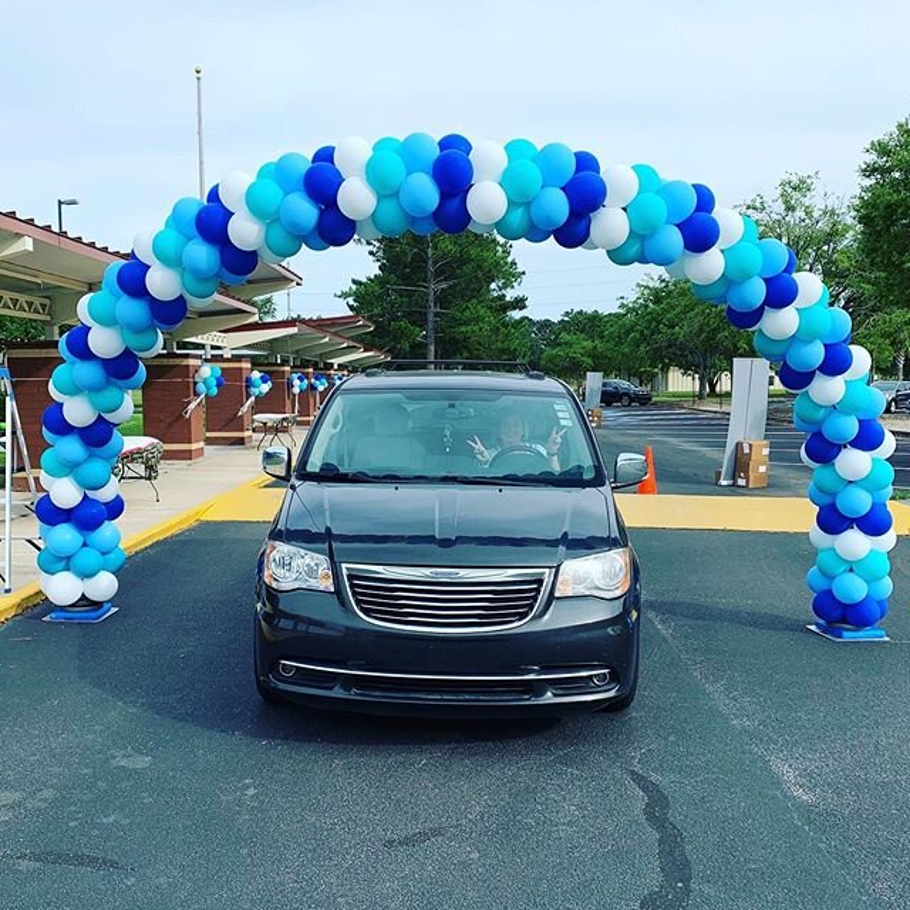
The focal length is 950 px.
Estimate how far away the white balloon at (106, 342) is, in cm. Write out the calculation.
Opposite edges: (87, 343), (124, 343)
Physical size ≈ 24.5 cm
Apparent size = 124 - 87 = 37 px
Distance from the camera = focal length × physical size / apparent size = 950 × 24.5 / 37 = 629.1 cm
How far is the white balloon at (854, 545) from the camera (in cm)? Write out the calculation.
Opposite edges: (837, 536), (866, 555)
Physical size ≈ 24.1 cm
Apparent size = √((866 - 837)² + (555 - 536)²) = 35 px
Distance from the camera = focal length × physical size / apparent size = 950 × 24.1 / 35 = 654.1 cm
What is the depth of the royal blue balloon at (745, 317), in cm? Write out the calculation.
Opposite edges: (726, 314), (763, 313)
Physical size ≈ 25.6 cm
Apparent size = √((763 - 726)² + (314 - 313)²) = 37 px
Distance from the camera = focal length × physical size / apparent size = 950 × 25.6 / 37 = 657.3 cm
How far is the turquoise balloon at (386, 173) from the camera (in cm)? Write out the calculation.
Opposite edges: (386, 149), (386, 196)
Physical size ≈ 29.5 cm
Apparent size = 196 - 149 = 47 px
Distance from the camera = focal length × physical size / apparent size = 950 × 29.5 / 47 = 596.3 cm
